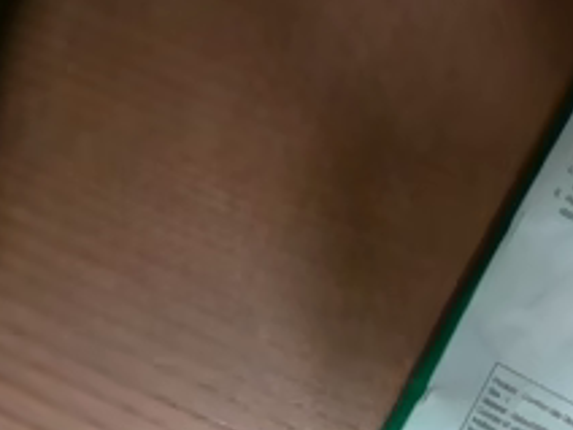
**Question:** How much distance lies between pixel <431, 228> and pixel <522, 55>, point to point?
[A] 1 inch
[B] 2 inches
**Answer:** [B] 2 inches

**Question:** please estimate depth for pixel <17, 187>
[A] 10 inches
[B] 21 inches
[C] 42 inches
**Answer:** [A] 10 inches

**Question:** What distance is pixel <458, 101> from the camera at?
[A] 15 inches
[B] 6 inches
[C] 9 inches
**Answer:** [C] 9 inches

